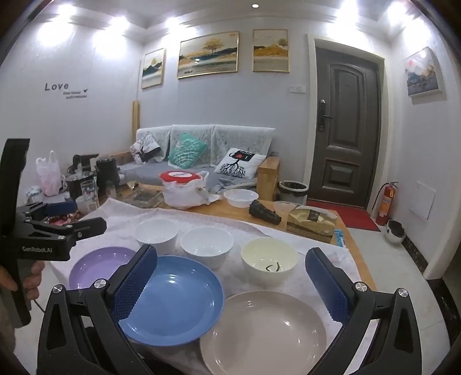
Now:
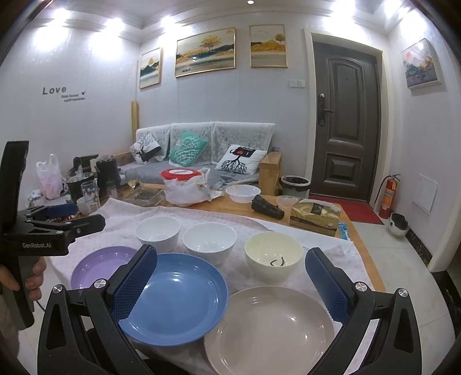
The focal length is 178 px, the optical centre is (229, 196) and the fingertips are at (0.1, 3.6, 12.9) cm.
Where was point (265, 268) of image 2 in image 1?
[261, 273]
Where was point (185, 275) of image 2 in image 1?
[182, 277]
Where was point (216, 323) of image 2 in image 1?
[211, 326]
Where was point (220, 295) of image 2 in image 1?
[216, 298]
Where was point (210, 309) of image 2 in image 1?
[206, 312]
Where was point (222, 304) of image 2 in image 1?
[218, 307]
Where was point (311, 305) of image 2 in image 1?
[304, 310]
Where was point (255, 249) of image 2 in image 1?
[252, 254]
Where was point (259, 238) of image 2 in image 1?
[255, 243]
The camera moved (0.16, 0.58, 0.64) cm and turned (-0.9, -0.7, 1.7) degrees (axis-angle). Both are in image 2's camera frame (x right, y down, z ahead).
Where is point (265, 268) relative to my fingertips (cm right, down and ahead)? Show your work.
Match in image 1: (261, 273)
Lens distortion: small
With the camera's turn undone = (261, 273) rotated by (0.9, 0.7, -1.7) degrees = (265, 269)
Parallax in y = 269 - 268 = 1 px, too small to triangulate
Estimated depth ≈ 29.4 cm
Right of the camera ≈ 6.4 cm
Down from the camera ≈ 12.8 cm
Offset = (right, down, depth) - fingertips = (6.4, 12.8, 29.4) - (0.1, 3.6, 12.9) = (6.3, 9.2, 16.5) cm
If I closed now, would that point be between the fingertips? no
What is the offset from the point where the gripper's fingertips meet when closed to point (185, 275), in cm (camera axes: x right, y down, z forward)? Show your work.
Match in image 1: (182, 277)
Lens distortion: too large to triangulate
Estimated depth ≈ 30.8 cm
Right of the camera ≈ -8.4 cm
Down from the camera ≈ 14.9 cm
Offset = (right, down, depth) - fingertips = (-8.4, 14.9, 30.8) - (0.1, 3.6, 12.9) = (-8.5, 11.3, 17.9) cm
If I closed now, would that point be between the fingertips? no
